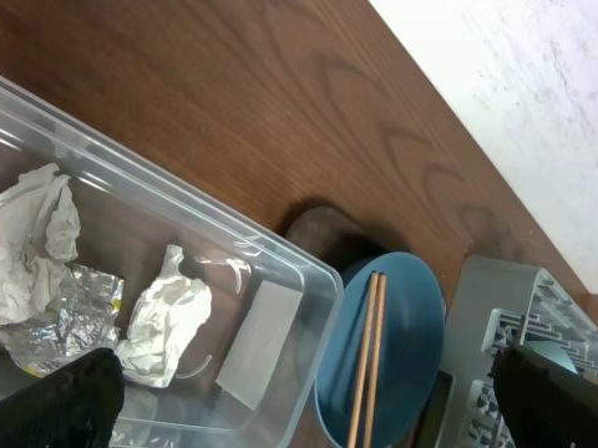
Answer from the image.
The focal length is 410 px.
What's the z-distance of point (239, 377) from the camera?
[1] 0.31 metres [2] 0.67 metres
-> [1]
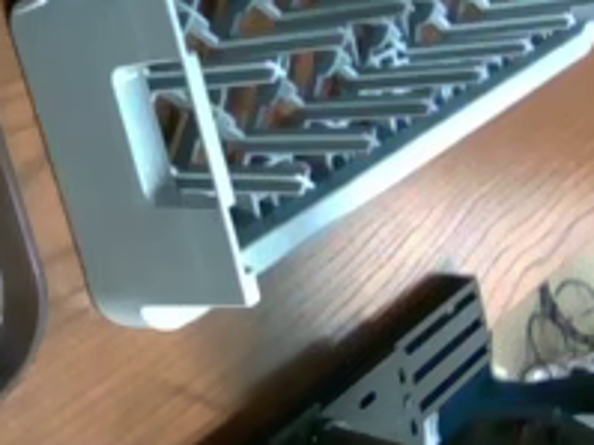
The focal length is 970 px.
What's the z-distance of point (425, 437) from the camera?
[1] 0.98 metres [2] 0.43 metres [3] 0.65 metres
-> [3]
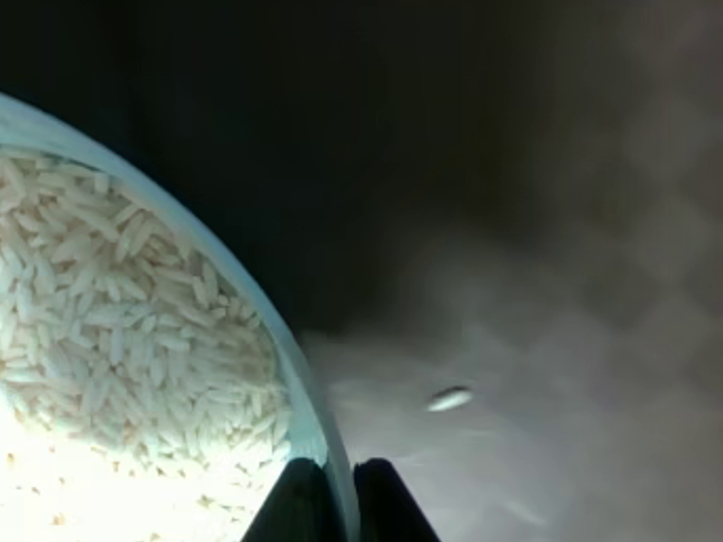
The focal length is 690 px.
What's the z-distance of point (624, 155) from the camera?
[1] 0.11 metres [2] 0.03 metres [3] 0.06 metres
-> [1]
